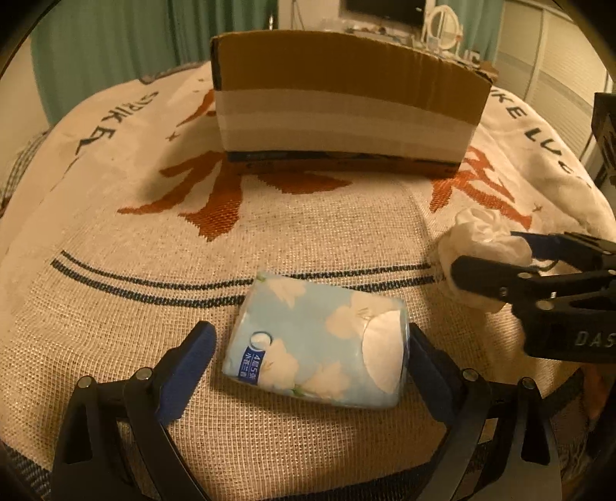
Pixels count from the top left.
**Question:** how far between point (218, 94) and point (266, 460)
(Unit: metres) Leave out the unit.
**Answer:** 0.203

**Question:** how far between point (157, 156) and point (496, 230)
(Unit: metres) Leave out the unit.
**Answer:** 0.302

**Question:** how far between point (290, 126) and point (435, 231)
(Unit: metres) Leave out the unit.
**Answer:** 0.120

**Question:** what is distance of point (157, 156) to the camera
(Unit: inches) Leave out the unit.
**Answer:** 8.0

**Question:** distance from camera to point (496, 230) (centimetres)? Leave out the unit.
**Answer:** 10.0

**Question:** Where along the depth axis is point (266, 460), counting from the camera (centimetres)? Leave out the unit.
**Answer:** 7.8

